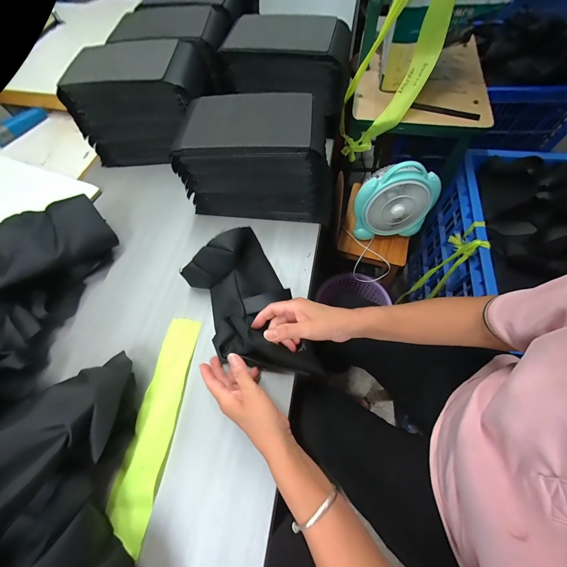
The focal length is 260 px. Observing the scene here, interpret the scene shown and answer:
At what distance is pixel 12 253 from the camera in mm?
421

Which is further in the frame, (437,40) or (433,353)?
(437,40)

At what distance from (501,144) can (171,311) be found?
1.73 metres

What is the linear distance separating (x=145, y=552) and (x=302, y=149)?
23.89 inches

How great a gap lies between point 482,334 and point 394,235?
536 millimetres

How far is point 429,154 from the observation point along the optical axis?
1310 mm

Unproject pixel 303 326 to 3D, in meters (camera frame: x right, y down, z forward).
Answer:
(0.028, 0.060, 0.362)

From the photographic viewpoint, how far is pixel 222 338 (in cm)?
42.2

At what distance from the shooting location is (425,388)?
0.46 meters

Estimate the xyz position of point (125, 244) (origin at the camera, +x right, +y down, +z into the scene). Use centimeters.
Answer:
(-32.8, -8.0, 53.8)

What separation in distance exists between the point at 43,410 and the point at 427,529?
21.82 inches

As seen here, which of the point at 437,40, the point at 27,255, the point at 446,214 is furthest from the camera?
the point at 446,214

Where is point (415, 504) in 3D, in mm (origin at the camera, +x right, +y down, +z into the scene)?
(207, 346, 405)

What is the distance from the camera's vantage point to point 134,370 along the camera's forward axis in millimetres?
432

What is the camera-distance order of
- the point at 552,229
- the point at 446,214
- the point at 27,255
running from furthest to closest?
the point at 446,214, the point at 552,229, the point at 27,255

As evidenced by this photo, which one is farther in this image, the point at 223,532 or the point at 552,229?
the point at 552,229

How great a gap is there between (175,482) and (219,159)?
19.62 inches

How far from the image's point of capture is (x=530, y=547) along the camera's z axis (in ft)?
0.67

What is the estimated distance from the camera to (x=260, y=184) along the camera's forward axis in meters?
0.48

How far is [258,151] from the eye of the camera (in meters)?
0.43

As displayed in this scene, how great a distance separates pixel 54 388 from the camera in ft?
1.10

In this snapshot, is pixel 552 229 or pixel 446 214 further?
pixel 446 214

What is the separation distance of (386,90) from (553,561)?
2.891ft
